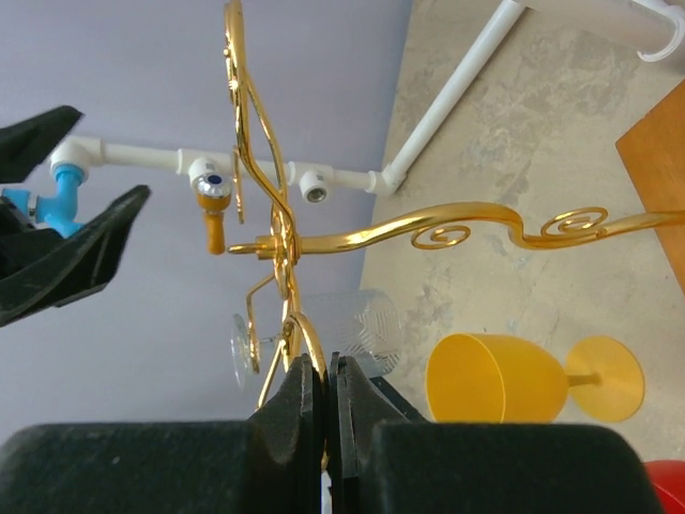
- what depth is the spot at (167, 397) at
Use cm. No need to be exact.
- Approx. 76 centimetres
- For this image, determine the depth of the spot at (649, 125). Use cm. No need to be exact.
- Approx. 37 centimetres
- At what distance from the camera does the spot at (330, 199) appear? Use cm. No need to be exact.
- Approx. 77 centimetres
- Compare the depth of the spot at (338, 224) and the spot at (560, 253); which is closer to the camera?
- The spot at (560, 253)
- What is the distance between the camera and the spot at (619, 273)? Use cm. No need to be exact.
- Approx. 41 centimetres
- Tell me the distance from the viewpoint to the spot at (298, 151). Use cm. No need to be exact.
- Approx. 73 centimetres
- Let me check the distance from the spot at (649, 125) to the spot at (167, 397). Use cm. No need to be exact.
- Approx. 74 centimetres
- Estimate the real-world distance between the spot at (560, 253) and the spot at (330, 199). Use cm. No need to be exact.
- Approx. 40 centimetres
